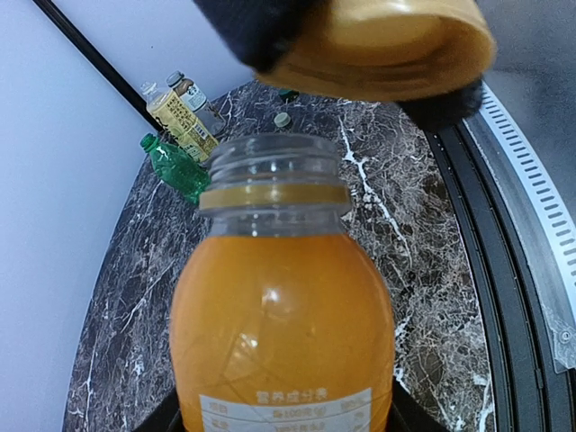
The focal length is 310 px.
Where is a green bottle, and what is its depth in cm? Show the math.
Position in the image: (175, 166)
Opposite edges: (162, 179), (186, 153)
Apparent span = √((186 - 162)² + (179 - 153)²) = 35 px
True span ≈ 5.9 cm
Distance = focal length × true span / apparent span = 310 × 5.9 / 35 = 52.3 cm
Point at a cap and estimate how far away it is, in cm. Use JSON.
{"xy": [175, 76], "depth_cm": 57.4}
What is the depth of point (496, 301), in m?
0.229
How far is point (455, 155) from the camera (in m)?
0.335
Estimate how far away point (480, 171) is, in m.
0.304
